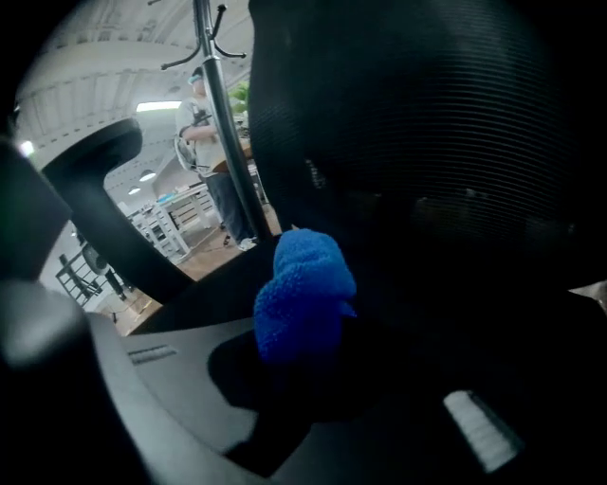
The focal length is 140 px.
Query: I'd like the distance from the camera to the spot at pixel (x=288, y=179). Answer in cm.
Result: About 15.1 centimetres
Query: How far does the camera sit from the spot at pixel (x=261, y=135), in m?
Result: About 0.127 metres
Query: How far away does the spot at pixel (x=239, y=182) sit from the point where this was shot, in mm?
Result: About 332 millimetres
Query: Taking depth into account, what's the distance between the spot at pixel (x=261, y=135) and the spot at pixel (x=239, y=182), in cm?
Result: About 24.1 centimetres
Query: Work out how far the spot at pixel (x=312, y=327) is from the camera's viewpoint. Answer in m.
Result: About 0.065 metres
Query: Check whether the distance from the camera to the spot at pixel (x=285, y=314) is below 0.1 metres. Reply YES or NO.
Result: YES
